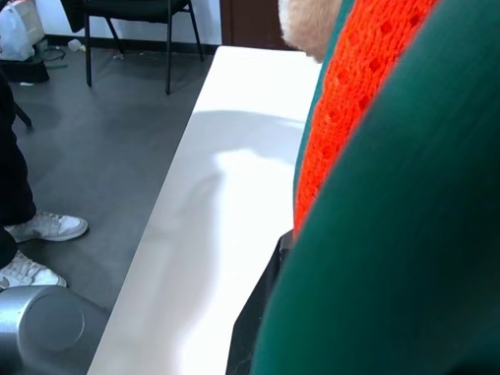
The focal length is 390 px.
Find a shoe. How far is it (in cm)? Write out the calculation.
Position in the image: (47, 226)
Edges: (45, 212), (46, 240)
Span in the image = sqrt((46 - 45)^2 + (240 - 212)^2) = 28 px
True span: about 8.6 cm
Depth = focal length * true span / span in the image = 390 * 8.6 / 28 = 119.8 cm
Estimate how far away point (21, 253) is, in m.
1.07
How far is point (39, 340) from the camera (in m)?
0.32
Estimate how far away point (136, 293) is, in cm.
30.8
